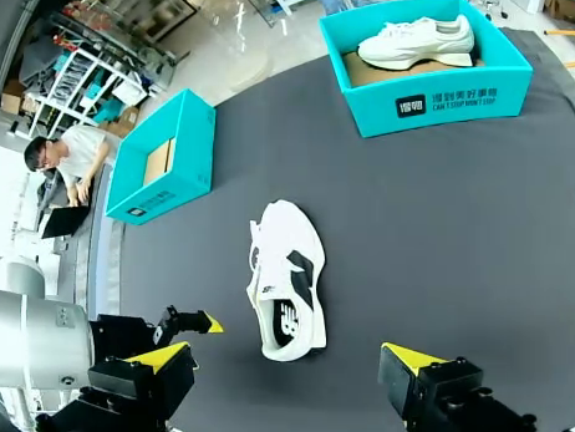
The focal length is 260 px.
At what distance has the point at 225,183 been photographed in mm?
649

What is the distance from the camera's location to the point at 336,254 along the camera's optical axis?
1.522 feet

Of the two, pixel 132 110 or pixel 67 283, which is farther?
pixel 132 110

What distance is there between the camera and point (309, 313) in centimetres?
39.4

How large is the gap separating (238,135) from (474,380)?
0.712 meters

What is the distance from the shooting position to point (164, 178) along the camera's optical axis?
1.888 feet

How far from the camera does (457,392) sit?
5.8cm

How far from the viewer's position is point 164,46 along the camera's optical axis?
3.582 metres

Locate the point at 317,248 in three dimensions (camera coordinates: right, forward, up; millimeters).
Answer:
(55, 468, -58)

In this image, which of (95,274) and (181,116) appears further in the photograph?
(95,274)

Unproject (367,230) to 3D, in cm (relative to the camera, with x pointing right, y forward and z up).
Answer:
(14.3, 45.0, -2.4)

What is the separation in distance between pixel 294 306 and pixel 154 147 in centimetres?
79.6

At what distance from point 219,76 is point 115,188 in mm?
2062

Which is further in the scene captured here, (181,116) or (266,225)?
(181,116)

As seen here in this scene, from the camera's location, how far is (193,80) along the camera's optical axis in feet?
8.493

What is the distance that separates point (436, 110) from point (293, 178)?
32.8 cm

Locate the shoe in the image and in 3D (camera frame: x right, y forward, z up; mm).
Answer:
[286,275], at (-1, 406, -94)

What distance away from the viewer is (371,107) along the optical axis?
421 millimetres
